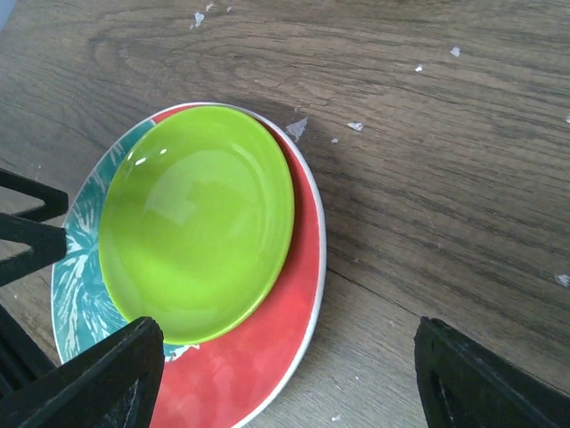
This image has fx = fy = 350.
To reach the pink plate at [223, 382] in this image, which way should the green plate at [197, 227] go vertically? Down.
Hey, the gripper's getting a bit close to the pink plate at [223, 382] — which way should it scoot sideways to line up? Left.
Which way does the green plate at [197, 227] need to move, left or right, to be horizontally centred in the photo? Right.
